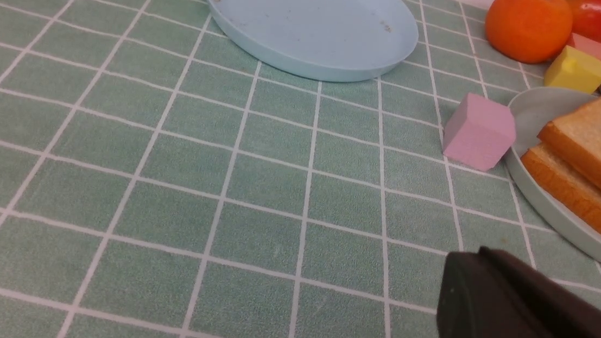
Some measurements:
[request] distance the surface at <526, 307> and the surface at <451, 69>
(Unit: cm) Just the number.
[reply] 37.4
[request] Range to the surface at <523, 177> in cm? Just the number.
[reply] 33.3
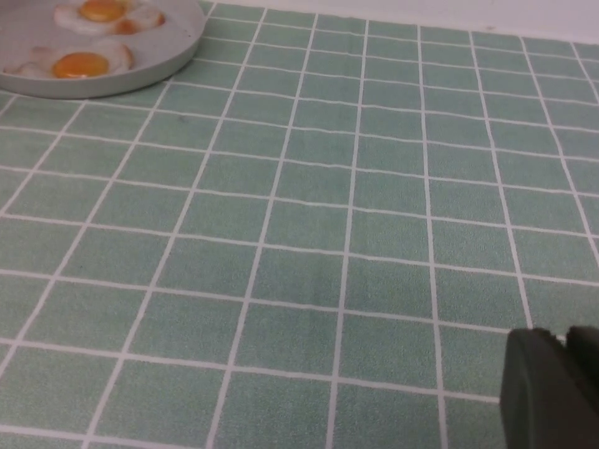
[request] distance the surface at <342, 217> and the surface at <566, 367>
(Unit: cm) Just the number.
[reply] 24.3
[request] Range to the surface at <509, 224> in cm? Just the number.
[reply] 33.4
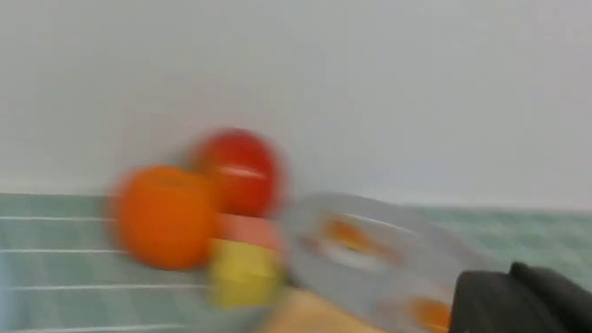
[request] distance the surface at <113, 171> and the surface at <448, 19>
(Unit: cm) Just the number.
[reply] 30.1
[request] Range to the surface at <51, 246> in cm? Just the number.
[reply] 52.7
